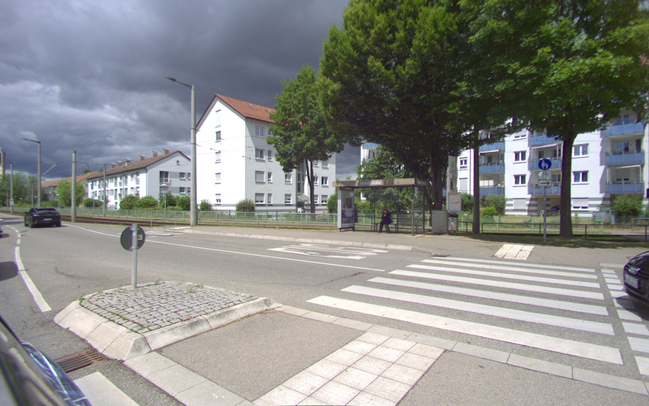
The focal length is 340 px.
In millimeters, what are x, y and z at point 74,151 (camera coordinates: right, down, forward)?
(-23562, -4766, 32494)

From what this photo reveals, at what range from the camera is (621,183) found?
3312 cm

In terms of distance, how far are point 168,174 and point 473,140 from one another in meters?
59.0

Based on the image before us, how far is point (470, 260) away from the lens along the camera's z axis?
9370 millimetres

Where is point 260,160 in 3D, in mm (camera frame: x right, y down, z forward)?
(-7405, -5003, 42083)

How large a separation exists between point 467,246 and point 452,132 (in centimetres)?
579

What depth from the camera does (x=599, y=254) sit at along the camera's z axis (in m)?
9.61

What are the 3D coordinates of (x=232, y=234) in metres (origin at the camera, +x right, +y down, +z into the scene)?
(-4.52, 1.64, 17.43)

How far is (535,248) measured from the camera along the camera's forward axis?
10802 millimetres

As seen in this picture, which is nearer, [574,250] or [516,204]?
[574,250]

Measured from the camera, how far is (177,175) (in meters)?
63.8

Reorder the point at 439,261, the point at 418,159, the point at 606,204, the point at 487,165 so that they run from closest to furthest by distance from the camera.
the point at 439,261 < the point at 418,159 < the point at 606,204 < the point at 487,165

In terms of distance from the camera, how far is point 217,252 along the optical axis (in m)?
11.4

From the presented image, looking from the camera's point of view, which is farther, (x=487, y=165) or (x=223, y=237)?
(x=487, y=165)

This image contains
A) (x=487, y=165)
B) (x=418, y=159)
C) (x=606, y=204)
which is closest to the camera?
(x=418, y=159)

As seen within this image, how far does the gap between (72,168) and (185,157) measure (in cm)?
3320

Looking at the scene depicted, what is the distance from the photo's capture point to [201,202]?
43.3 metres

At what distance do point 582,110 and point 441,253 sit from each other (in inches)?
288

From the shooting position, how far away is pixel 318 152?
36.3 metres

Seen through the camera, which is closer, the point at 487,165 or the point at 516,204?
the point at 516,204

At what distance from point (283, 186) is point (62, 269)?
36.7m

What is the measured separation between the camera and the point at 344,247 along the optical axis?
1256 centimetres

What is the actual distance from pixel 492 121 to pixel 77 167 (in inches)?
1421
